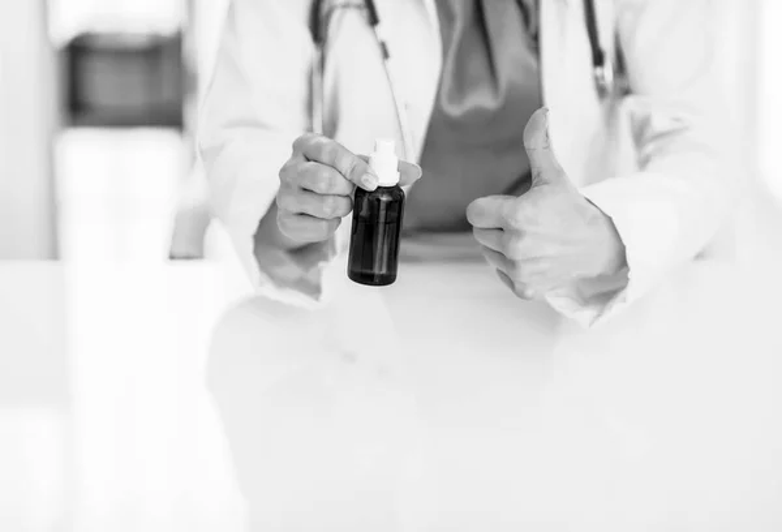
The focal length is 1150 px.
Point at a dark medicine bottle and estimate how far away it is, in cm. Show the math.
Position in the image: (377, 222)
Edges: (370, 286), (387, 141)
Apparent size = √((387 - 370)² + (286 - 141)²) = 146 px
Real size ≈ 10.1 cm
Distance = focal length · real size / apparent size = 1150 · 10.1 / 146 = 79.6 cm
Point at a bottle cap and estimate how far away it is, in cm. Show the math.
Position in the image: (385, 162)
Edges: (382, 138), (389, 185)
Apparent size = √((389 - 382)² + (185 - 138)²) = 48 px
Real size ≈ 3.2 cm
Distance = focal length · real size / apparent size = 1150 · 3.2 / 48 = 76.7 cm
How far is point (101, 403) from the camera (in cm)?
80.2
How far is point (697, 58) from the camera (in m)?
0.992
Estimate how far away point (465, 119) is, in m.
0.998
